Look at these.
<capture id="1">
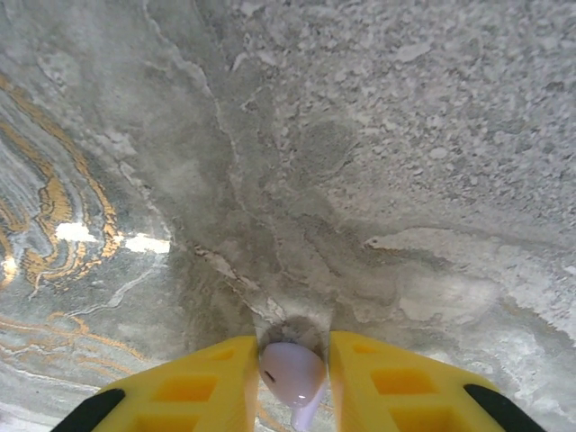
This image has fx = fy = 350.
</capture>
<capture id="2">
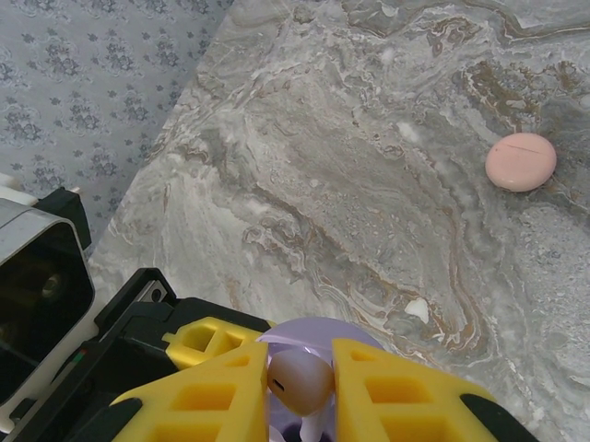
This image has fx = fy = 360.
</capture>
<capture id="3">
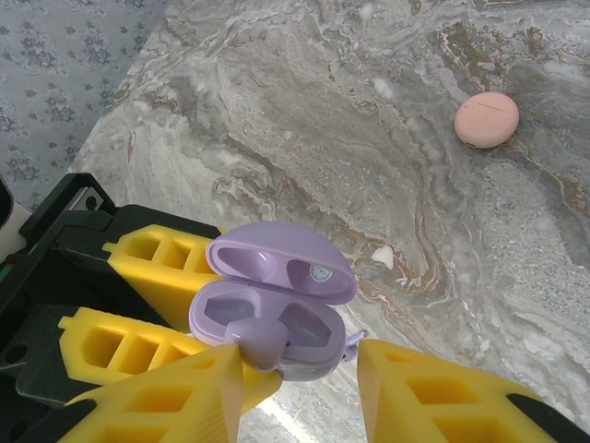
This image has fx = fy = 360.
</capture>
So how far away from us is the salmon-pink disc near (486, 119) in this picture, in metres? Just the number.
0.301
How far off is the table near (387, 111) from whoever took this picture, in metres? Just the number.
0.366
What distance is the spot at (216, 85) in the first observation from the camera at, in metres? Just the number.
0.064
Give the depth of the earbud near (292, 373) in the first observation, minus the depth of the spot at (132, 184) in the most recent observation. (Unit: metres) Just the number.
-0.416
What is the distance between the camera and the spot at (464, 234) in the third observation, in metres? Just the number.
0.302
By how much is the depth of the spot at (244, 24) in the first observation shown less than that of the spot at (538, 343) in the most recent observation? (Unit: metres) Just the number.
0.199
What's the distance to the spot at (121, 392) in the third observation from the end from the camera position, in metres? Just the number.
0.064
